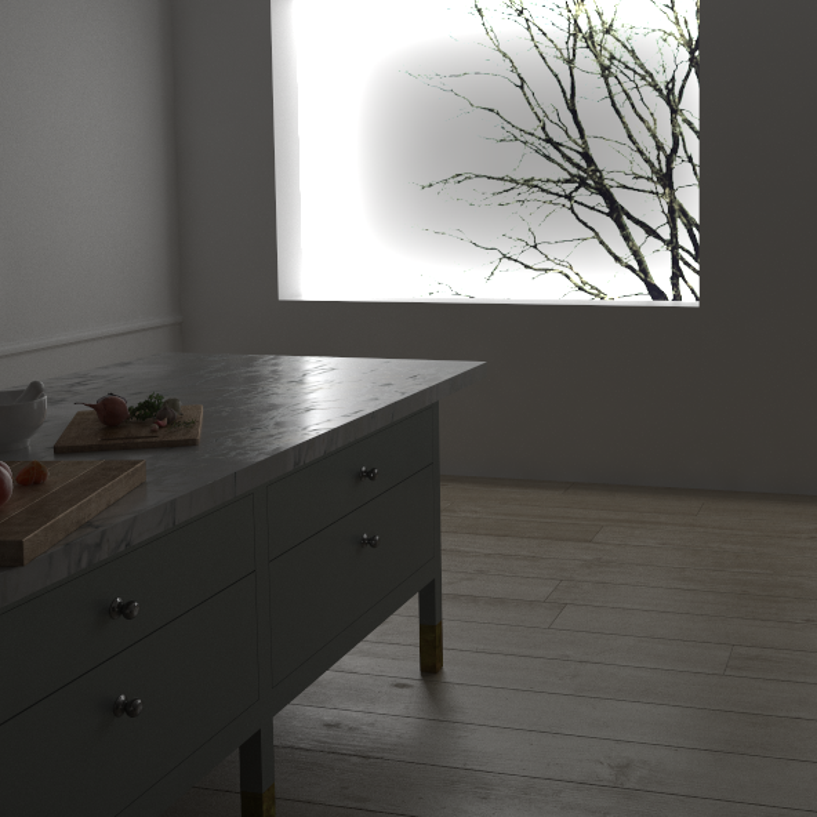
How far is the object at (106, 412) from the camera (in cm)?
207.3
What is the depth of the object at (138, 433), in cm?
210.3
